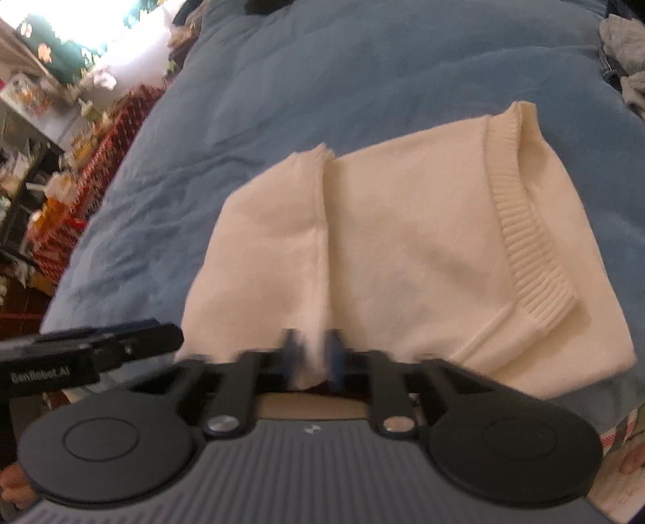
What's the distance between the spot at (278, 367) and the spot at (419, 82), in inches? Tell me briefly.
The spot at (278, 367) and the spot at (419, 82) sit about 11.7in from each other.
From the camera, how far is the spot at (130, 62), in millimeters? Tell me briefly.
Seen from the camera, the spot at (130, 62) lies at a depth of 1706mm.
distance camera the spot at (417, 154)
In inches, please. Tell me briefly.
The distance from the camera to the spot at (417, 154) is 8.0in.
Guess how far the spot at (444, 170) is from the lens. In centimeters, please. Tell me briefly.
Along the camera's viewing axis, the spot at (444, 170) is 18.8cm out.
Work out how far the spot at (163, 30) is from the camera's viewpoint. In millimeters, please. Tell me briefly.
From where the picture was taken, the spot at (163, 30) is about 1465mm away.
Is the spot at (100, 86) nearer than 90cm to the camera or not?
no
